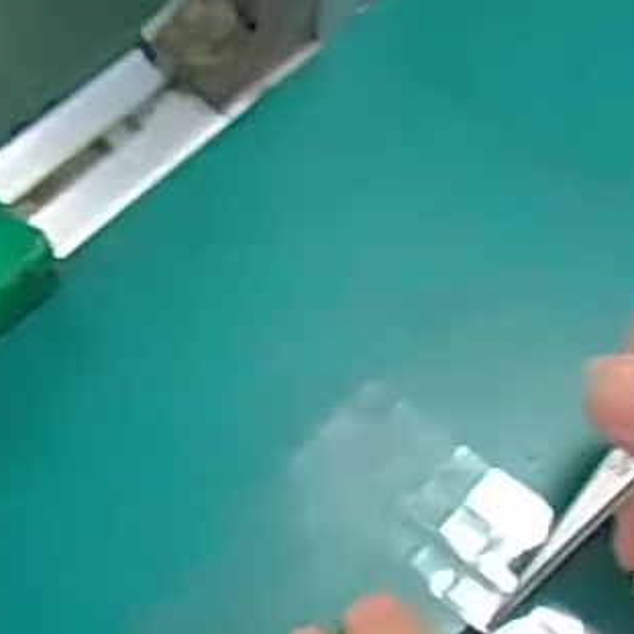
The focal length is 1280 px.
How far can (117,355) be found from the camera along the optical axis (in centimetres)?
35.1

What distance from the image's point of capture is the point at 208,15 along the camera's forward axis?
37.2cm

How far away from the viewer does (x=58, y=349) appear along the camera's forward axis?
1.128ft

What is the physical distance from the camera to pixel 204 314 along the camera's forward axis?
370mm

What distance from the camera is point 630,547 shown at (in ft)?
0.948

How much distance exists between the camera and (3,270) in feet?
1.085

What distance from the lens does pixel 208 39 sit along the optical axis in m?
0.371

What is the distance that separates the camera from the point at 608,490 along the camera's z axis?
28.7 cm

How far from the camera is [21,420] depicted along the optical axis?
32.9cm
